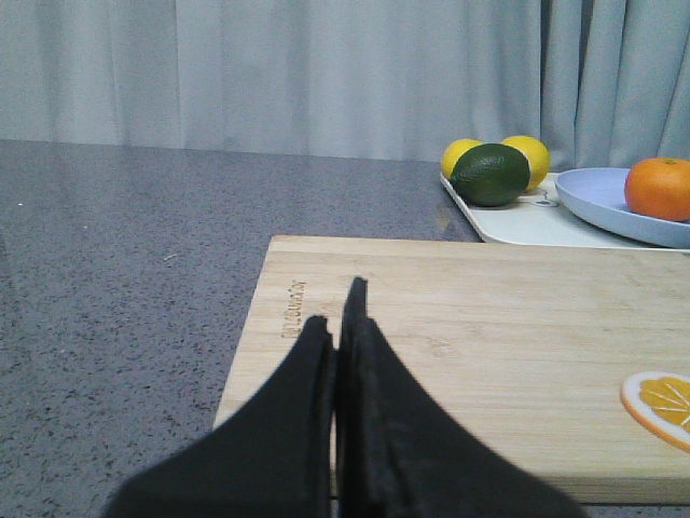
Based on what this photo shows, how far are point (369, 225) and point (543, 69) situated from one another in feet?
1.361

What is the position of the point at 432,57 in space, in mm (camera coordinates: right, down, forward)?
(120, -244, 732)

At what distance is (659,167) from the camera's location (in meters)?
0.515

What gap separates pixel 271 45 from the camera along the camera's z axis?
720mm

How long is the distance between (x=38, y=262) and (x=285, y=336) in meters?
0.225

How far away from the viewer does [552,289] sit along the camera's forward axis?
352mm

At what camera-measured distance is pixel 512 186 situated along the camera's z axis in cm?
54.6

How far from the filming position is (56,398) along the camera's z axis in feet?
0.822

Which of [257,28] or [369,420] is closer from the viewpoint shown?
[369,420]

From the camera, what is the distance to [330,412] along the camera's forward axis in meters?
0.102

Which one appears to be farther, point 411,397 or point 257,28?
point 257,28

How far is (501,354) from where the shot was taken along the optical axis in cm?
27.5

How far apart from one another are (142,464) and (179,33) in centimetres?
62.8

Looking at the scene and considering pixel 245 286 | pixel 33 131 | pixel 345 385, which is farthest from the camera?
pixel 33 131

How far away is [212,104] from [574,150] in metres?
0.532

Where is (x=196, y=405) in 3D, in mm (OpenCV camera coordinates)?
(-70, 80, 250)

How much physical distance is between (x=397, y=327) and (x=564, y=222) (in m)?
0.309

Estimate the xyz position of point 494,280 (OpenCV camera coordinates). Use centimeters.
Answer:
(10.1, 3.1, 36.2)

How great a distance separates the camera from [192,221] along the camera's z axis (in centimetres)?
49.1

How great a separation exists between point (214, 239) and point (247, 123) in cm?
35.0

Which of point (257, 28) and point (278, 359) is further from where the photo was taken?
point (257, 28)

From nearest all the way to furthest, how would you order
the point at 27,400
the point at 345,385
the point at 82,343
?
the point at 345,385 → the point at 27,400 → the point at 82,343

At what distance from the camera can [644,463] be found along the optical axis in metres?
0.209
